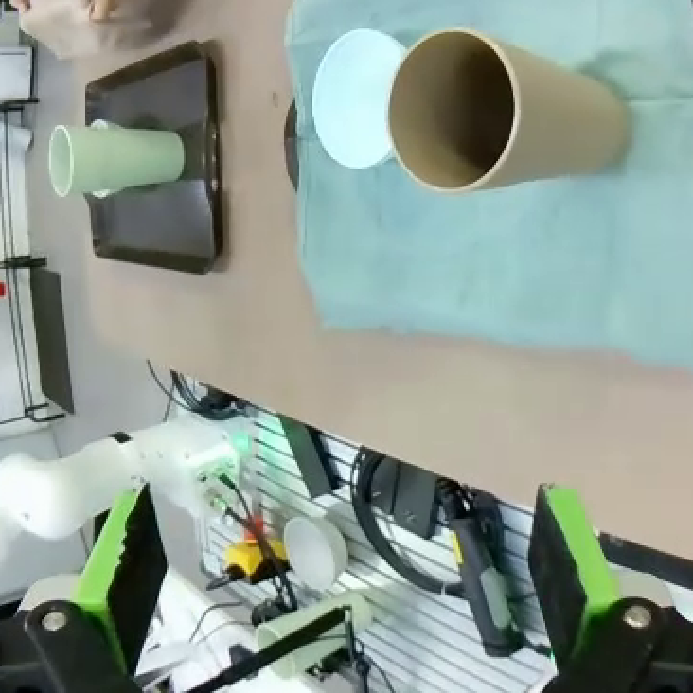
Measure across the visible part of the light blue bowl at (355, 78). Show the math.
Physical size ≈ 11.2 cm
Edges: (347, 165), (365, 30)
Size in pixels = √((365 - 347)² + (165 - 30)²) = 136 px
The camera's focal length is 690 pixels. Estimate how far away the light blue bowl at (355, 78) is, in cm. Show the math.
Distance = focal length × physical size / size in pixels = 690 × 11.2 / 136 = 56.8 cm
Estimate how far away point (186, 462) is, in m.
1.084
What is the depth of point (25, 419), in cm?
423.0
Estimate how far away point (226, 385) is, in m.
0.863
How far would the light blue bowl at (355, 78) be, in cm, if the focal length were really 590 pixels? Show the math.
Distance = focal length × physical size / size in pixels = 590 × 11.2 / 136 = 48.6 cm
